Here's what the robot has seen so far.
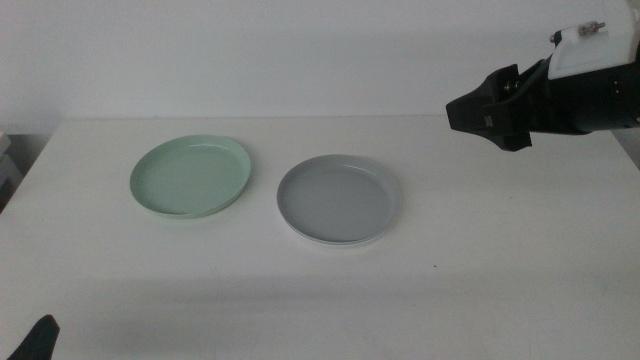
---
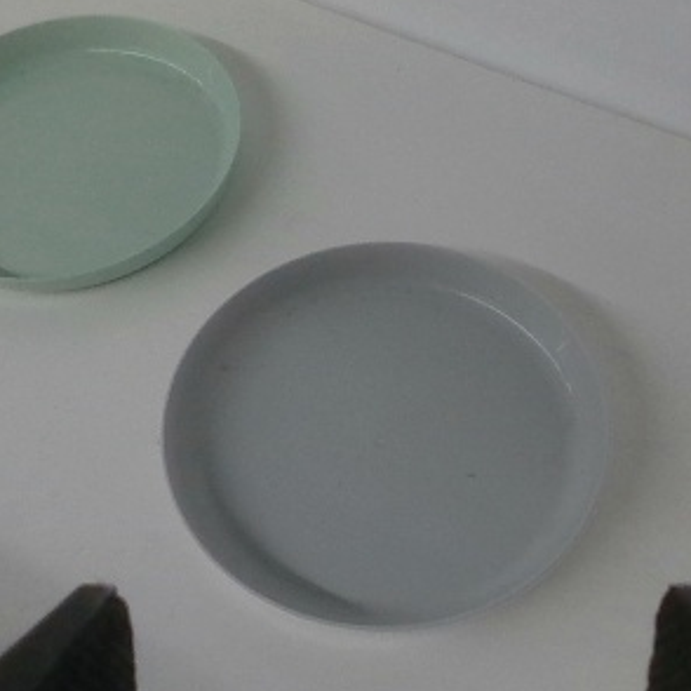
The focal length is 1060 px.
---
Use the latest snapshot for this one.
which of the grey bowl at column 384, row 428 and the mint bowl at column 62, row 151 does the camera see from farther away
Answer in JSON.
{"value": "mint bowl"}

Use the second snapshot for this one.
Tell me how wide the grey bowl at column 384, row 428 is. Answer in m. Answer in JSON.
{"value_m": 0.184}

